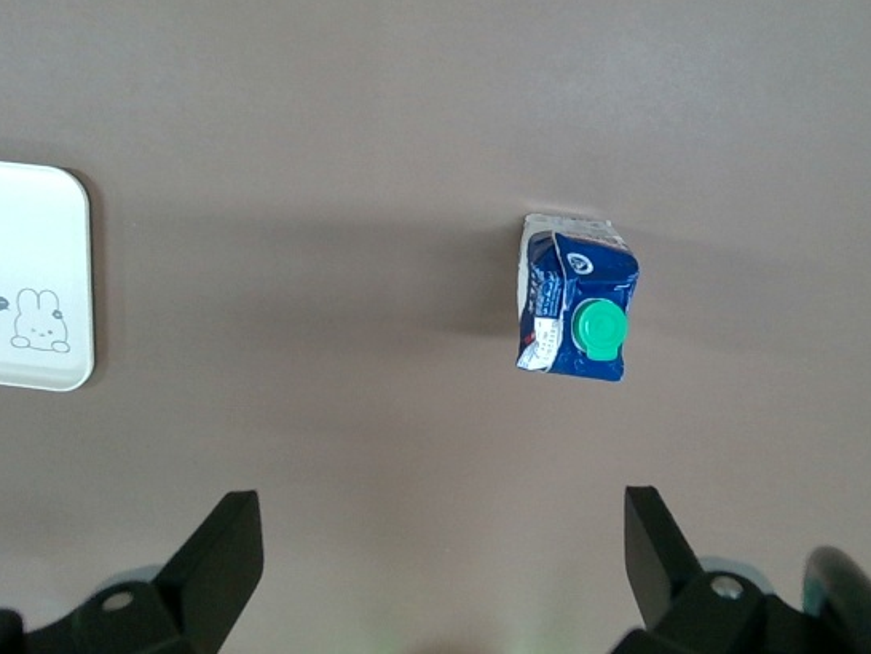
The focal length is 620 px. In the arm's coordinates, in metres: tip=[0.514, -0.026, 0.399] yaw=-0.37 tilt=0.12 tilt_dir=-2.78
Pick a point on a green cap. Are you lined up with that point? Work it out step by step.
Green cap: at (599, 319)
Where the gripper would land: (507, 253)
Error right in the picture ≈ 0.062 m
Error up in the picture ≈ -0.007 m
Picture right, in the arm's axes = (cos(yaw), sin(yaw)) = (cos(-0.37), sin(-0.37)) = (0.932, -0.362)
Picture up, in the arm's axes = (-sin(yaw), cos(yaw)) = (0.362, 0.932)
Move = error right * picture right + error up * picture up = 0.062 * (0.932, -0.362) + (-0.007) * (0.362, 0.932) = (0.055, -0.029) m
Goal = tip + move = (0.514, -0.026) + (0.055, -0.029) = (0.569, -0.055) m
Distance to move = sqrt(0.055^2 + (-0.029)^2) = 0.062 m
Lined up (within 0.02 m)? 0.062 >= 0.02, so no
